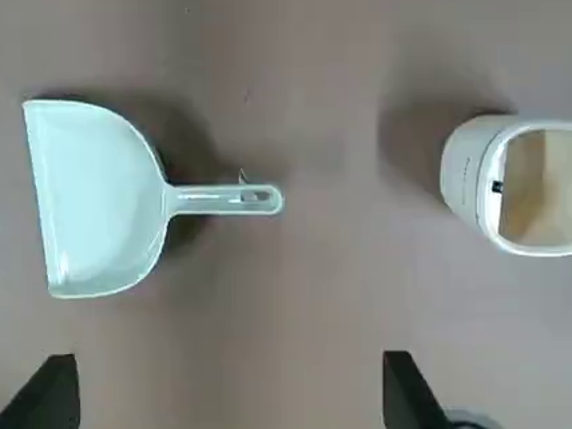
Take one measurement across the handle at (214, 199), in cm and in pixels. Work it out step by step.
Actual span ≈ 12.1 cm
Endpoints: (173, 199), (282, 199)
Span in the image = 282 - 173 = 109 px
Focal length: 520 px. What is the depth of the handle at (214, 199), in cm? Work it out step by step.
Depth = focal length * actual span / span in the image = 520 * 12.1 / 109 = 57.7 cm
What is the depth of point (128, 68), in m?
0.589
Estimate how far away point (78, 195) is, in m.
0.610
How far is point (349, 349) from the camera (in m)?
0.649
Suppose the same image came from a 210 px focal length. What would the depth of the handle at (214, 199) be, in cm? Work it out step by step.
Depth = focal length * actual span / span in the image = 210 * 12.1 / 109 = 23.3 cm
